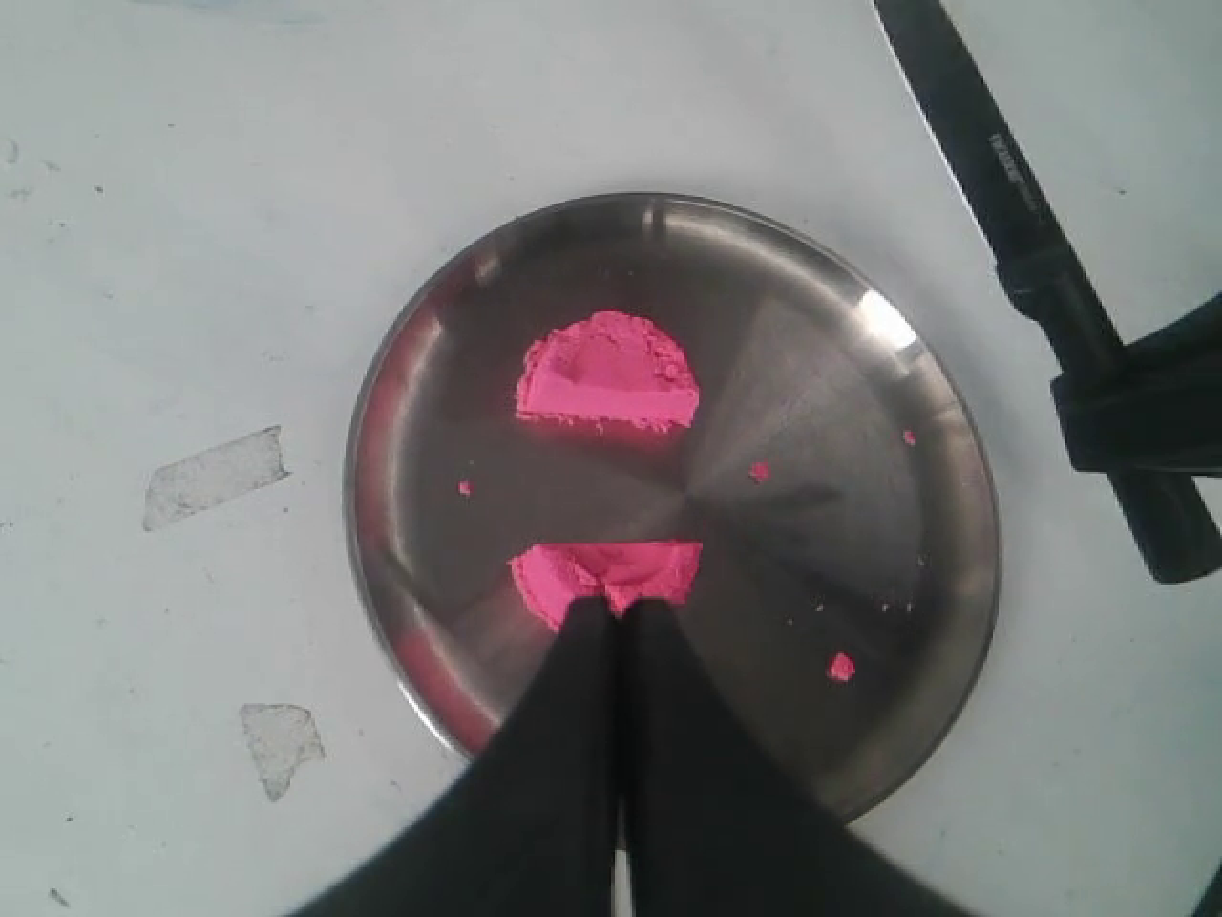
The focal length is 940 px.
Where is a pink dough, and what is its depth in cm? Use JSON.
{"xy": [554, 574], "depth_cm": 32.4}
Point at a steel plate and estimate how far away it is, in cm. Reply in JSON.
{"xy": [860, 553], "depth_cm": 38.4}
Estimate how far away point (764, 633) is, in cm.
36.4
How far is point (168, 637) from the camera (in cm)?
31.5
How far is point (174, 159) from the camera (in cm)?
37.9
